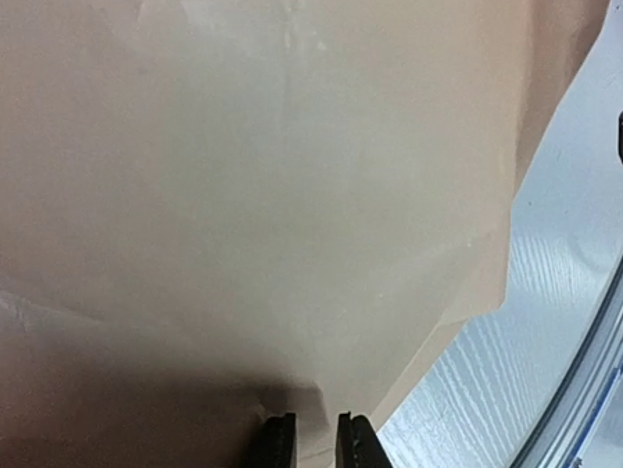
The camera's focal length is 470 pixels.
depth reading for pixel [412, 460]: 0.167 m
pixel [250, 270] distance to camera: 0.098 m
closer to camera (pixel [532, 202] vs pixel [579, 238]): Pixel [532, 202]
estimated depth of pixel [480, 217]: 0.155 m
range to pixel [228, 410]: 0.098 m
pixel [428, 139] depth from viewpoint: 0.129 m
